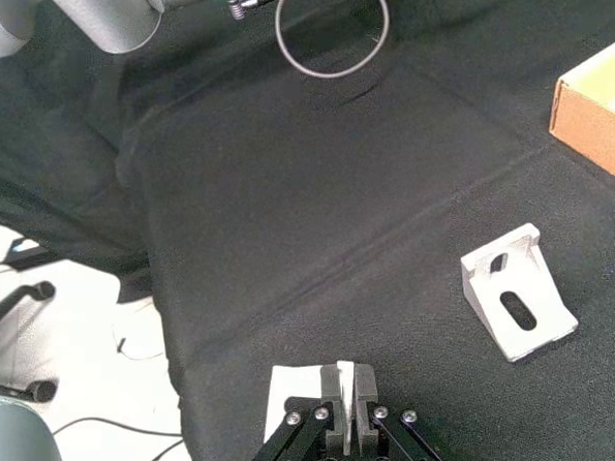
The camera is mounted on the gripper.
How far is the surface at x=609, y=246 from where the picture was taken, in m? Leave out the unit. 0.201
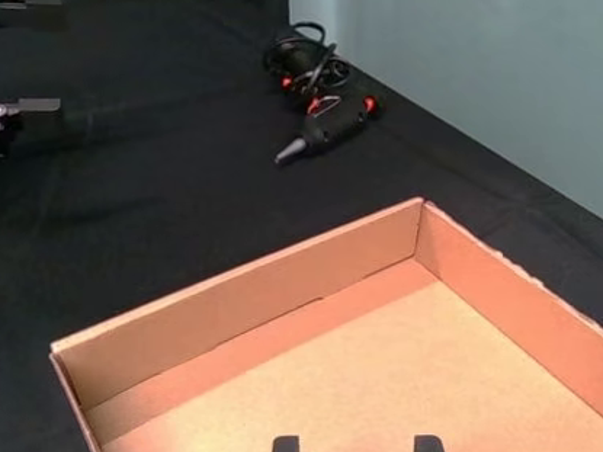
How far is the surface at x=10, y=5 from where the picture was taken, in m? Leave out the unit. 0.311
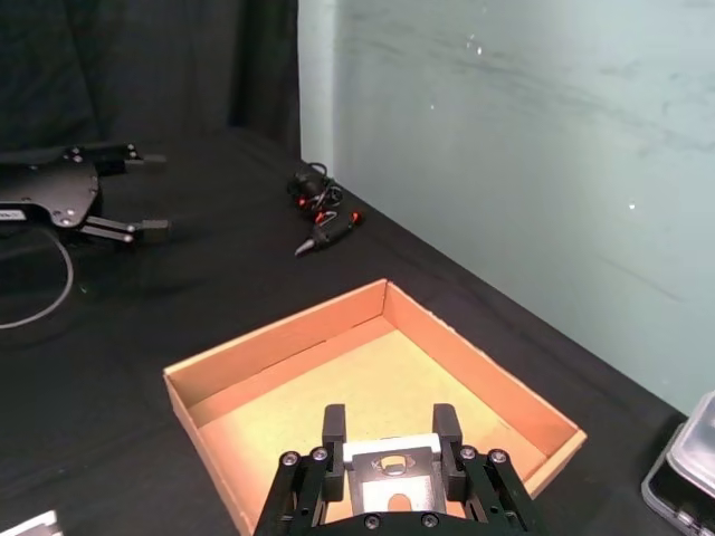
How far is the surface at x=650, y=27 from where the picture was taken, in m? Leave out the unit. 0.519
